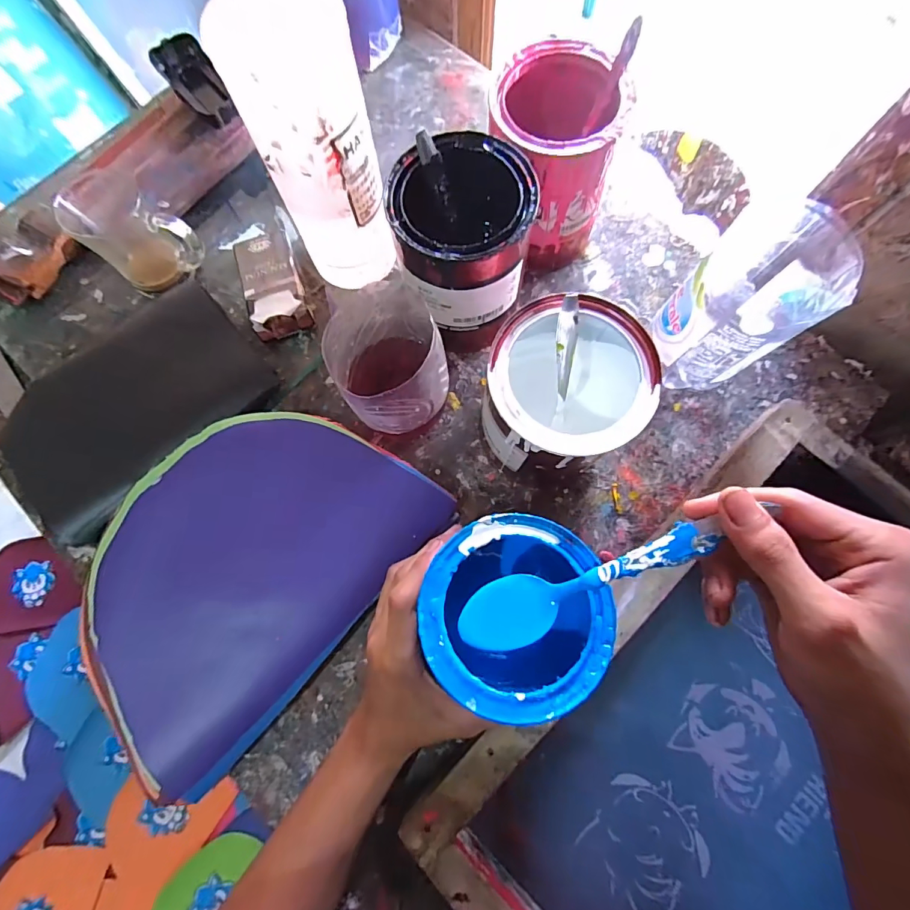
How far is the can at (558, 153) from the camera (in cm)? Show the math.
Endpoints: (553, 37), (551, 270)
Real size ≈ 20.9 cm
Size in pixels = √((553 − 551)² + (270 − 37)²) = 233 px
Focal length ≈ 440 px
Depth = focal length × real size ÷ size in pixels = 440 × 20.9 ÷ 233 = 39.5 cm
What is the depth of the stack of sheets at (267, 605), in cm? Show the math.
Endpoints: (428, 478), (146, 788)
Real size ≈ 35.5 cm
Size in pixels = √((428 − 146)² + (788 − 478)²) = 419 px
Depth = focal length × real size ÷ size in pixels = 440 × 35.5 ÷ 419 = 37.3 cm
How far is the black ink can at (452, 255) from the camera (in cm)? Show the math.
Endpoints: (462, 131), (462, 352)
Real size ≈ 18.7 cm
Size in pixels = 352 − 131 = 221 px
Depth = focal length × real size ÷ size in pixels = 440 × 18.7 ÷ 221 = 37.2 cm
